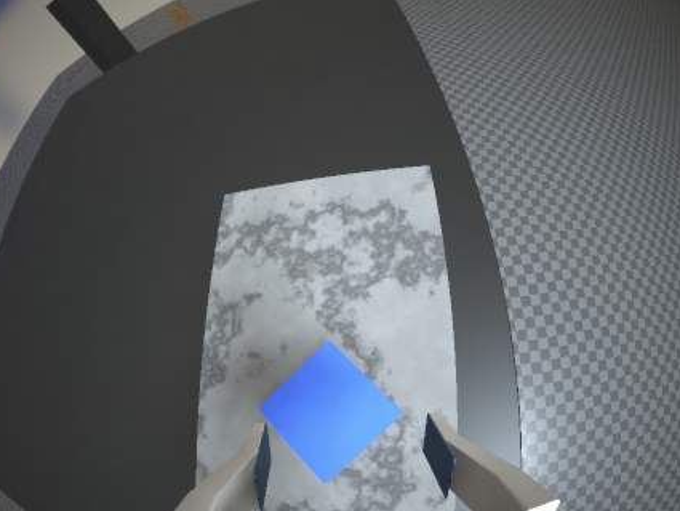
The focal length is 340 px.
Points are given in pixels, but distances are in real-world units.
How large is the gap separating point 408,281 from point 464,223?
0.08m

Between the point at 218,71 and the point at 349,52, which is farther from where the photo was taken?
the point at 218,71

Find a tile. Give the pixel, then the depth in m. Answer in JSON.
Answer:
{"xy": [330, 412], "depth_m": 0.258}

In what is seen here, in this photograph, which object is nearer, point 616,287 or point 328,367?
point 328,367

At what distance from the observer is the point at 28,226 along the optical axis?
0.52 metres

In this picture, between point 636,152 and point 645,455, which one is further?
point 636,152

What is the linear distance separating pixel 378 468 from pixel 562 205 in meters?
1.13

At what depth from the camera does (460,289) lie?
0.945 feet

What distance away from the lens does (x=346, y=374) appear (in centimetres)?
27.0

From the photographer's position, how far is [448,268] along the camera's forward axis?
298 millimetres

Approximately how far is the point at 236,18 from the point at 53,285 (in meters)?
0.70

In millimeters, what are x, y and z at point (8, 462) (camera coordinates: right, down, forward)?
(-578, 352, 295)

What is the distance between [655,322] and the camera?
766 millimetres

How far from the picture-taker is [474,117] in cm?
123.3

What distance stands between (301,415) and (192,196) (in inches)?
11.99

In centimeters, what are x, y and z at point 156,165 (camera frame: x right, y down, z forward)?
(-28.2, -14.5, 45.7)

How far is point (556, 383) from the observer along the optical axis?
2.592 feet

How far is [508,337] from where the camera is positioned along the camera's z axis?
26.1 centimetres
